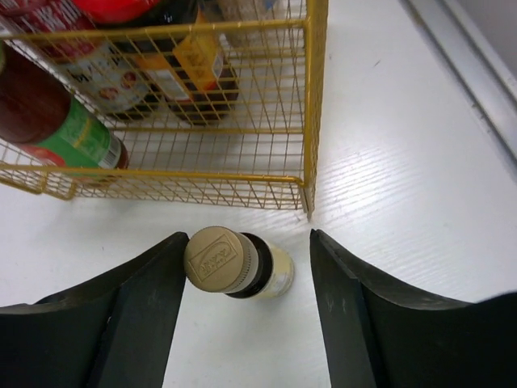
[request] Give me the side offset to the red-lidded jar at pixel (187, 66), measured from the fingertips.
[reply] Something like 0.04m to the left.
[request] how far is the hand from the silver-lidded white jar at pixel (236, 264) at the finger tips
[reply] Around 0.03m, I'd say.
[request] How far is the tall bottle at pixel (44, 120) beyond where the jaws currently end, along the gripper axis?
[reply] Still 0.09m.
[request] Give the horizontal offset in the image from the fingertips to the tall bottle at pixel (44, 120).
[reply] Close to 0.13m to the left.
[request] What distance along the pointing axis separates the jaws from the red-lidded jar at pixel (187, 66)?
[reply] 0.13m in the pointing direction.
